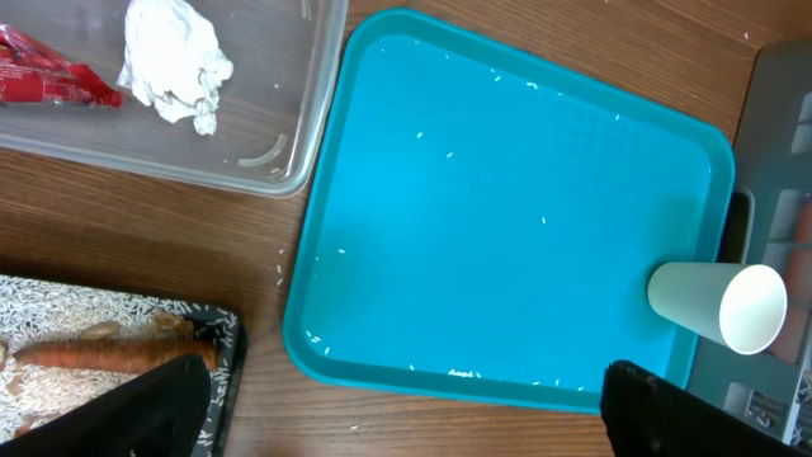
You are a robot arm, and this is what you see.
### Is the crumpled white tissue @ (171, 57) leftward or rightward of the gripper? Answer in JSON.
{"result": "left"}

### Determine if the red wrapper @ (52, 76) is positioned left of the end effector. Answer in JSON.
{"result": true}

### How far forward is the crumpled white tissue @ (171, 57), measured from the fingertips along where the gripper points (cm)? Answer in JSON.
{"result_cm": 20.6}

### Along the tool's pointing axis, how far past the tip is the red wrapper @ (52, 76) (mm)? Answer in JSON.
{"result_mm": 191}

